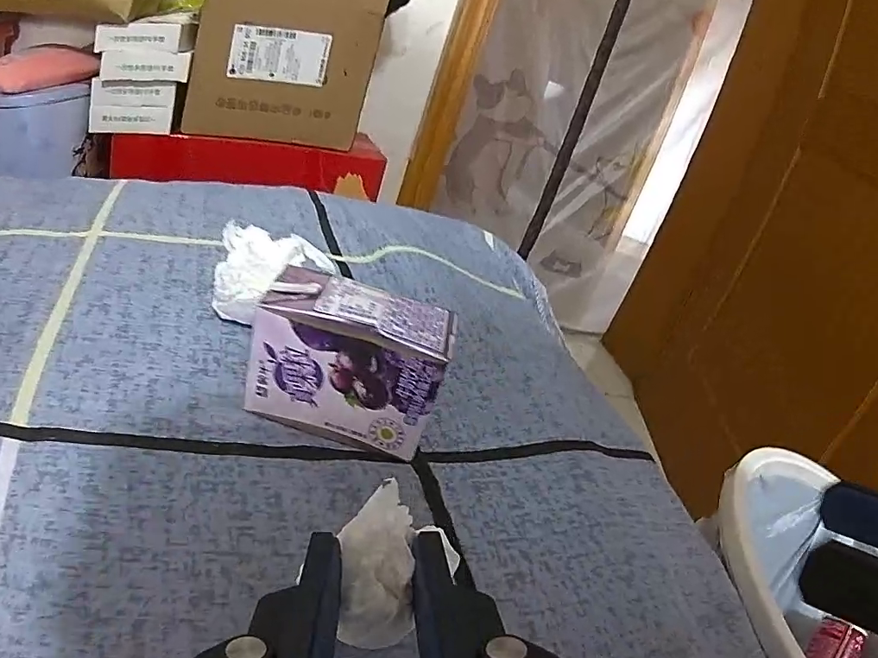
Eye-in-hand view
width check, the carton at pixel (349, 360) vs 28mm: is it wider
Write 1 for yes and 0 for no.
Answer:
1
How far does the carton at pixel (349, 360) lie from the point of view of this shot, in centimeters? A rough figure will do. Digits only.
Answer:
19
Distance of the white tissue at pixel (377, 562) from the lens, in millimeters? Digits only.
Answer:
124
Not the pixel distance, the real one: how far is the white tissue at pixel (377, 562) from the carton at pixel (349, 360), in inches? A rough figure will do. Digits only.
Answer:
3
